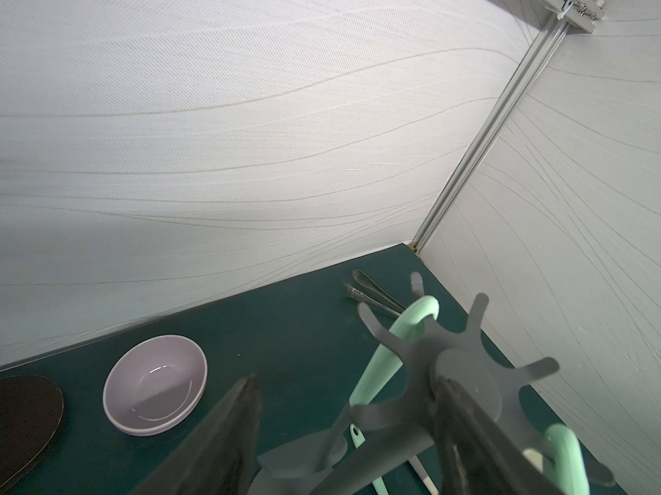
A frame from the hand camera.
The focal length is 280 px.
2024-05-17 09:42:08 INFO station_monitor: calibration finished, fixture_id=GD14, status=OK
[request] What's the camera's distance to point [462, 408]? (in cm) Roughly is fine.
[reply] From the lens, point [462, 408] is about 7 cm away.
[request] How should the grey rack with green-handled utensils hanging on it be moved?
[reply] Slowly, keeping it upright
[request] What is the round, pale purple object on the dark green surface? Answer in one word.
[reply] Bowl
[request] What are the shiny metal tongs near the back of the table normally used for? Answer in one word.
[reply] Gripping
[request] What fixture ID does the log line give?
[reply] GD14
